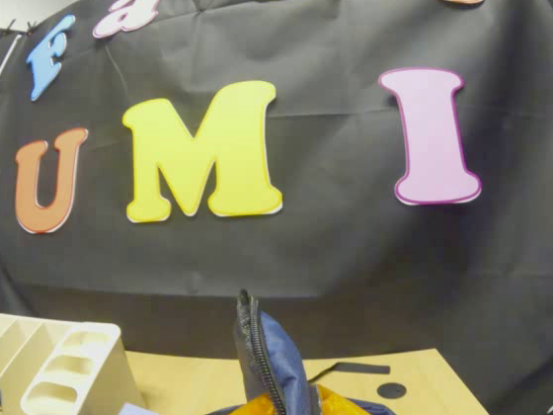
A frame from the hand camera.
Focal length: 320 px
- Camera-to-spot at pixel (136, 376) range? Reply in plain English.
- Maybe 535 mm.
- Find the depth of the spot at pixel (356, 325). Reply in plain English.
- Looks like 591 mm.
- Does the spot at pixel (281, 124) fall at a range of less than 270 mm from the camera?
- No
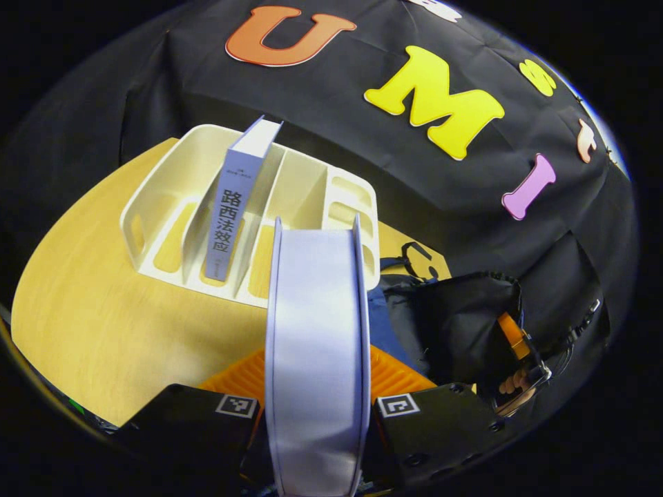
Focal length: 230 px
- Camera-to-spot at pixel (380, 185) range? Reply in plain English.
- Maybe 608 mm.
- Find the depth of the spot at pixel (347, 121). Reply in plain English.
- Looks like 470 mm.
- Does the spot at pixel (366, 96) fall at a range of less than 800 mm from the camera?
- Yes
